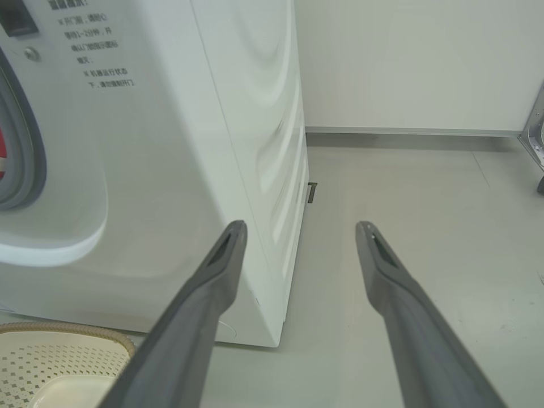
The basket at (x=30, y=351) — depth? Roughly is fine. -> The range from the camera to the basket at (x=30, y=351) is 40 cm.
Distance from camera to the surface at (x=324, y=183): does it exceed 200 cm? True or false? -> False.
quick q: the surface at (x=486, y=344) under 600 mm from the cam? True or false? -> True.
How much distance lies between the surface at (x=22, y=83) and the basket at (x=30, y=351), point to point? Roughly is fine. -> Between the surface at (x=22, y=83) and the basket at (x=30, y=351), the distance is 40 cm.
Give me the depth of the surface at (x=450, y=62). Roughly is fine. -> Seen from the camera, the surface at (x=450, y=62) lies at a depth of 58 cm.
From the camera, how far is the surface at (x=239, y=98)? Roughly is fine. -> Relative to the camera, the surface at (x=239, y=98) sits at a depth of 24 cm.
